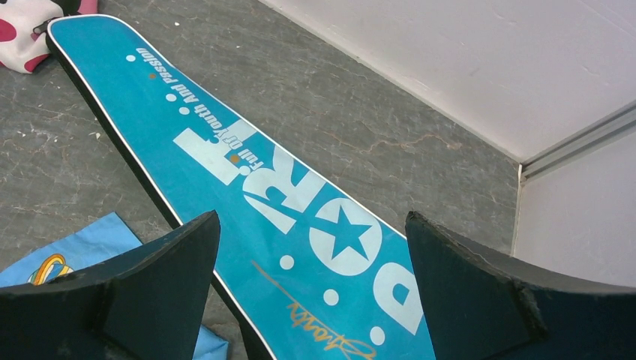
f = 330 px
Report the point-to-point distance between the surface at (620, 29) and the surface at (215, 201). In centimetres, please. Answer in JSON.
Answer: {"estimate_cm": 56.2}
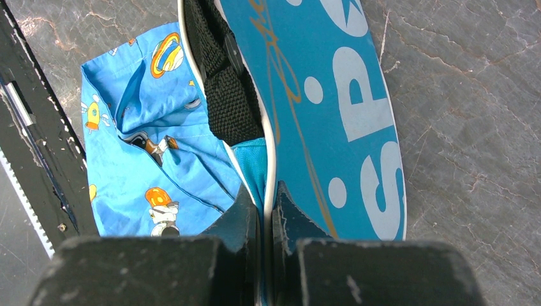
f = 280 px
Report the point-to-point distance between the surface at (409, 205) and the surface at (106, 97). In centimetres, please. Answer in JSON.
Answer: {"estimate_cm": 38.8}
